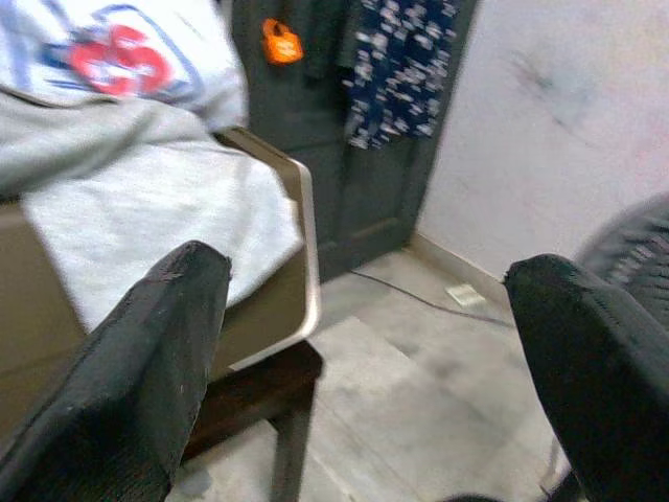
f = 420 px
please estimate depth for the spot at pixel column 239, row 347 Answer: ~43.3 centimeters
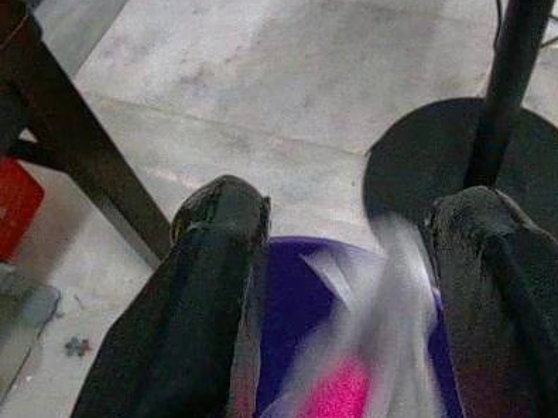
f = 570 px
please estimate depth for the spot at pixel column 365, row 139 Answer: ~81.6 centimeters
